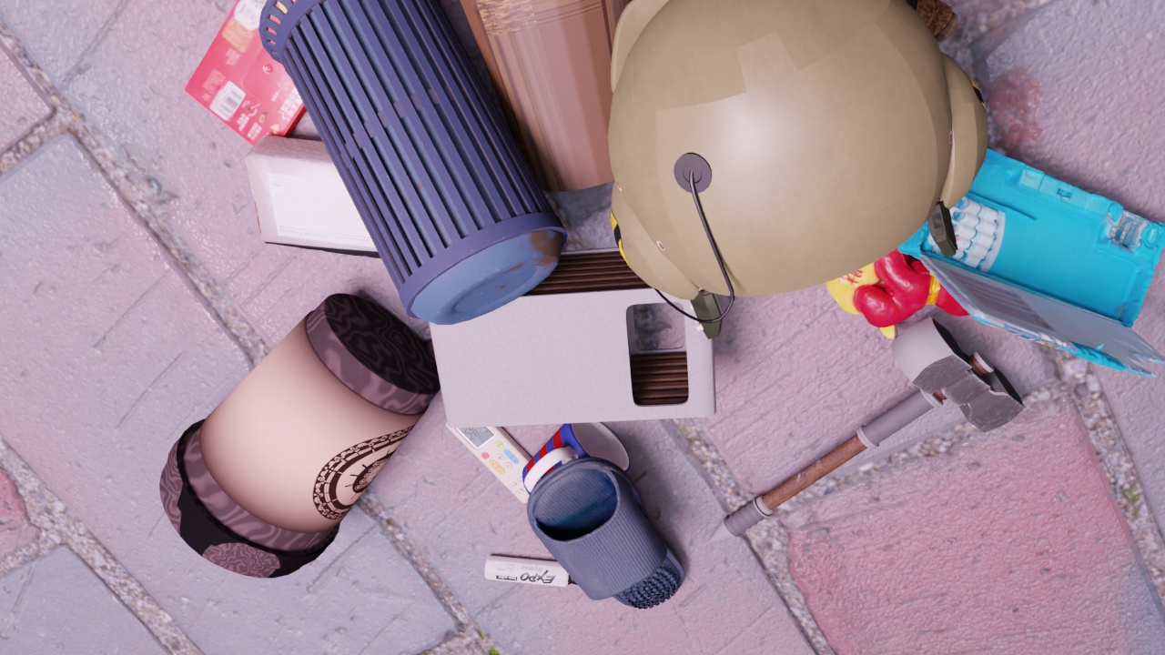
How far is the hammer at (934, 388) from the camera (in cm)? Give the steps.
Edge pixels: (712, 537), (1024, 406)
True span parallel to the image plane ~ 31.8 cm
Span in the image = sqrt((1024 - 712)**2 + (537 - 406)**2) = 338 px
Focal length ~ 840 px
Depth = focal length * true span / span in the image = 840 * 31.8 / 338 = 79.0 cm
